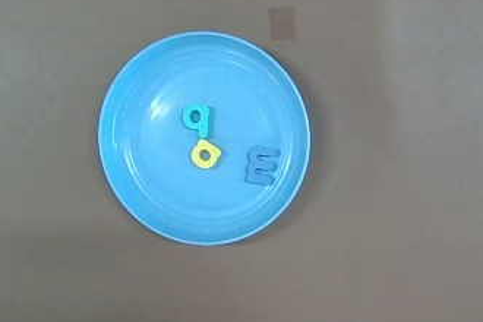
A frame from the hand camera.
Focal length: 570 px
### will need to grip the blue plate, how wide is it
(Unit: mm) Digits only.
198

